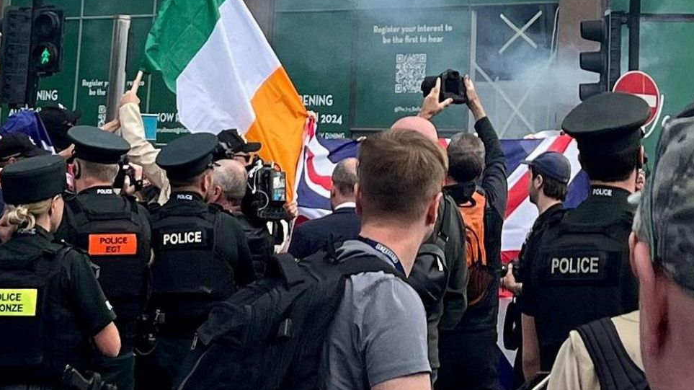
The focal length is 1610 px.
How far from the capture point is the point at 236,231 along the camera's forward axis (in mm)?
7743

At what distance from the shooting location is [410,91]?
2382 centimetres

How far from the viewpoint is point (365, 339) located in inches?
141

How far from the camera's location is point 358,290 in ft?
12.0

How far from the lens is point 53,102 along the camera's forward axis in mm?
26998

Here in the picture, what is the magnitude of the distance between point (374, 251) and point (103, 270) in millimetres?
3569

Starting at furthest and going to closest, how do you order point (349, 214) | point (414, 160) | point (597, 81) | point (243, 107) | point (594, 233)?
1. point (597, 81)
2. point (243, 107)
3. point (349, 214)
4. point (594, 233)
5. point (414, 160)

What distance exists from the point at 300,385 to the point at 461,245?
3.42 meters

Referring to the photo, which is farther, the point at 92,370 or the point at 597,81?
the point at 597,81

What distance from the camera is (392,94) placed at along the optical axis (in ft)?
78.6

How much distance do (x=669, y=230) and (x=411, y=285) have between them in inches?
105

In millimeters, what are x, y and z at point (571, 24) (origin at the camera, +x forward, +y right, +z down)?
(22545, 3077, -2346)

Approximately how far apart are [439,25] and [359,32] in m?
1.26

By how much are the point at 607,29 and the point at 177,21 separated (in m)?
7.26

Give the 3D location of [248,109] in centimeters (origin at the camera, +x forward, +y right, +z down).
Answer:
(1138, -70, -60)

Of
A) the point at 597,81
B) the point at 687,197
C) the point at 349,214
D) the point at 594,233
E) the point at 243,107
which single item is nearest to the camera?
the point at 687,197

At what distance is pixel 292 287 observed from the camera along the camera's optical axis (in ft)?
11.9

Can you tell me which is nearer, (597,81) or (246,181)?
(246,181)

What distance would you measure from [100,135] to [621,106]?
3.07m

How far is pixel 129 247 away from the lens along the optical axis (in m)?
7.18

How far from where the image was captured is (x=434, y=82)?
810cm

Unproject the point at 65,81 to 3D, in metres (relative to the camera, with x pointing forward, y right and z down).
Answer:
(26.73, -4.70, -1.90)
